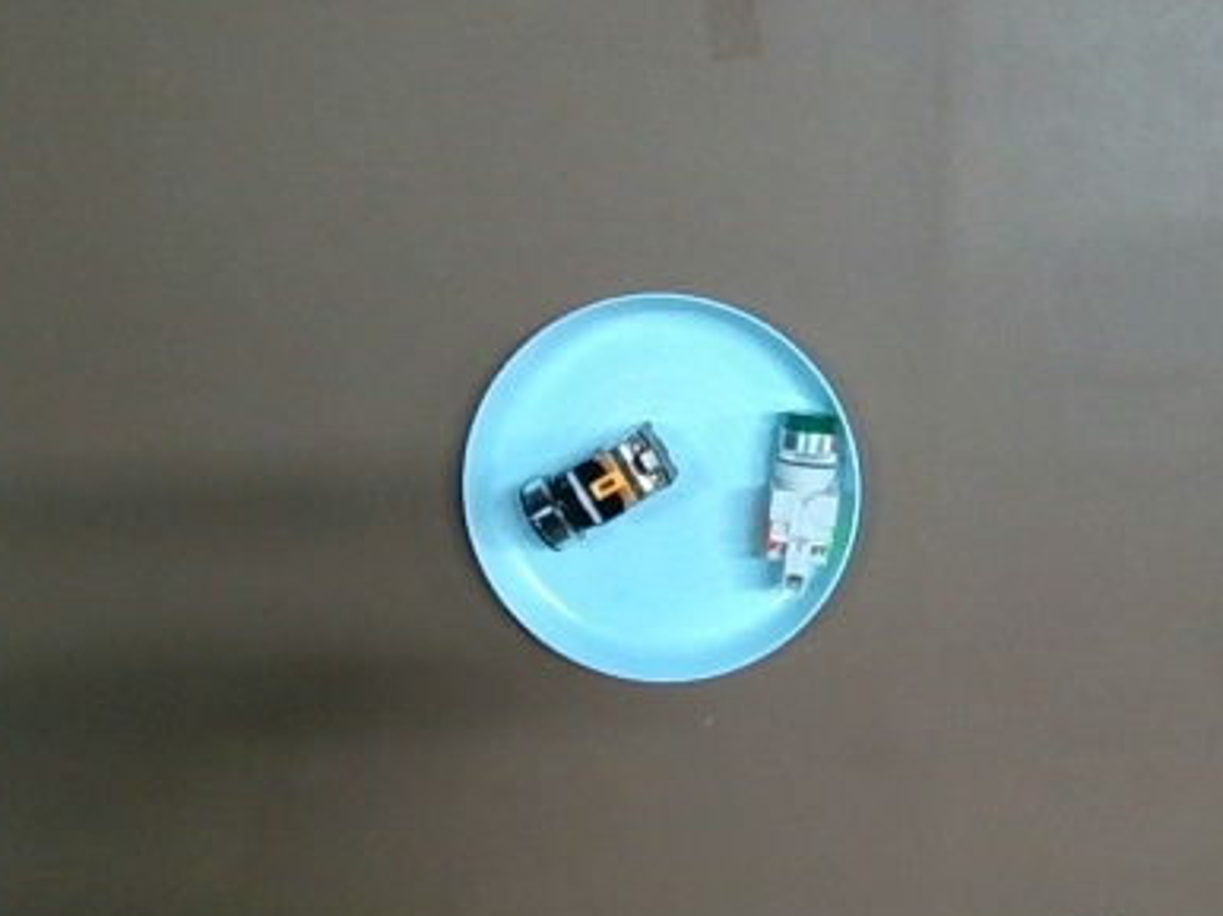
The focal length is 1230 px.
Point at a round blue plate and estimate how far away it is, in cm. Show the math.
Location: (666, 594)
Endpoints: (464, 488), (860, 488)
Apparent size = 860 - 464 = 396 px
Real size ≈ 18.6 cm
Depth = focal length × real size / apparent size = 1230 × 18.6 / 396 = 57.8 cm
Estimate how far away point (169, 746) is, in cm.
61.1
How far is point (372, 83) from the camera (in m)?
0.553
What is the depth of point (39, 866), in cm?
62.3
